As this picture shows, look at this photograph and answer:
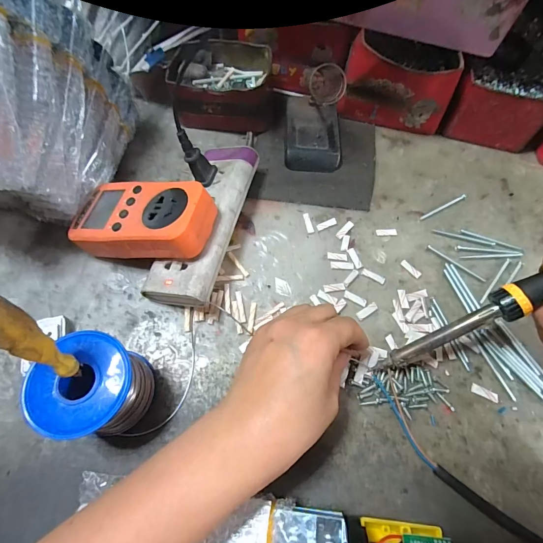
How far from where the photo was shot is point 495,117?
372 mm

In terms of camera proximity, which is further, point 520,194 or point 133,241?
point 520,194

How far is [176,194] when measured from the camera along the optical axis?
27.2cm

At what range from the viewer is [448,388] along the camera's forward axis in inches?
10.78

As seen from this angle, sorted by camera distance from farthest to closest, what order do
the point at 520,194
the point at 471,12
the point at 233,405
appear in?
the point at 520,194 → the point at 471,12 → the point at 233,405

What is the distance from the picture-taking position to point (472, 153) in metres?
0.399

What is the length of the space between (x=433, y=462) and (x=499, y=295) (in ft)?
0.439

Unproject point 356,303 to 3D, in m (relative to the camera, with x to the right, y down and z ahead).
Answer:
(0.079, 0.029, 0.306)

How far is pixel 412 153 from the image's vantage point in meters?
0.395

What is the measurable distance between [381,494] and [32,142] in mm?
381

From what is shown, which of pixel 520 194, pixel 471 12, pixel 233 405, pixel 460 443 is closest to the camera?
pixel 233 405

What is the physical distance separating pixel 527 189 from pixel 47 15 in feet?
1.595

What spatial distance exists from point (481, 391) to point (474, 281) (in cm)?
10.4

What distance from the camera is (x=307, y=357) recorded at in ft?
0.637

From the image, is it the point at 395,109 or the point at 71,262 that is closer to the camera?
the point at 71,262

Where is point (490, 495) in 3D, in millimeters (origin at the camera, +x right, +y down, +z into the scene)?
(161, 165, 243)

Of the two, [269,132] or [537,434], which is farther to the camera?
[269,132]

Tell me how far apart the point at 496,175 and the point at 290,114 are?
0.823ft

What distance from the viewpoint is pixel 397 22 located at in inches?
13.22

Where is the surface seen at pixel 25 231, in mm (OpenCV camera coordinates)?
(-247, -40, 330)

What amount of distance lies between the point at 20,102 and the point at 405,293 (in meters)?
0.355

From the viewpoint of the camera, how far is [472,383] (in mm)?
277

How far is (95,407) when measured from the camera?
20.6 cm
